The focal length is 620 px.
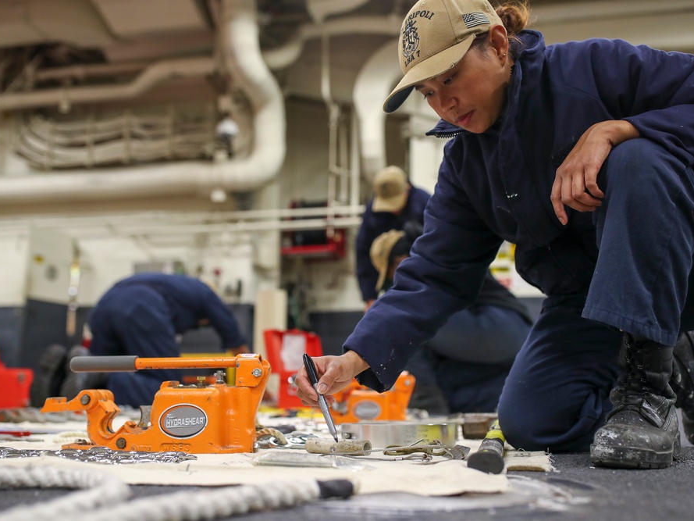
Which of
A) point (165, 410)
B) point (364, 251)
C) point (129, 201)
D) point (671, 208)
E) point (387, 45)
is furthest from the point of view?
point (129, 201)

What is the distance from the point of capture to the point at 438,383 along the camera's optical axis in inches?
103

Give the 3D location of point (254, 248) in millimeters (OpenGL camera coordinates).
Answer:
(-870, 117, -5827)

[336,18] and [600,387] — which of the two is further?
[336,18]

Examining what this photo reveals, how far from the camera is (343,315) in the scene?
6133 millimetres

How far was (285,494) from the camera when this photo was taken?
672 millimetres

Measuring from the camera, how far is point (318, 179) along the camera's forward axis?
258 inches

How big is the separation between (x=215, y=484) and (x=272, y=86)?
188 inches

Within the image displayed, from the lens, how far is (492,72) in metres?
1.14

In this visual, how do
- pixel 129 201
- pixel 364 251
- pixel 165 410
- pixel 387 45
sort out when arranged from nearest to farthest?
pixel 165 410 < pixel 364 251 < pixel 387 45 < pixel 129 201

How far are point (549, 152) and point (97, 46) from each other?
19.2ft

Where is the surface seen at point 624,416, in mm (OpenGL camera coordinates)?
(443, -249, -990)

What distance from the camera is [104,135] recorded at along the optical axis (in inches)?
245

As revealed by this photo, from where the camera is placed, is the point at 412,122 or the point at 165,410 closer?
the point at 165,410

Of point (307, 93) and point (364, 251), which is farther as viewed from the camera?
point (307, 93)

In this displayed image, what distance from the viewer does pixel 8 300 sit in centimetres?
551

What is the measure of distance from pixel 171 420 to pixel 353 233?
195 inches

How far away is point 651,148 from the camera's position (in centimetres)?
100

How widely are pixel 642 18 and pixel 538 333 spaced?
4513mm

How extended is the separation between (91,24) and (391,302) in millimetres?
5376

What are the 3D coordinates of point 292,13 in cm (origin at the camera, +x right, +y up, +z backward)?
(-48, 217, -547)

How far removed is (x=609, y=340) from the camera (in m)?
1.38

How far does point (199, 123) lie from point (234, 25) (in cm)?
144
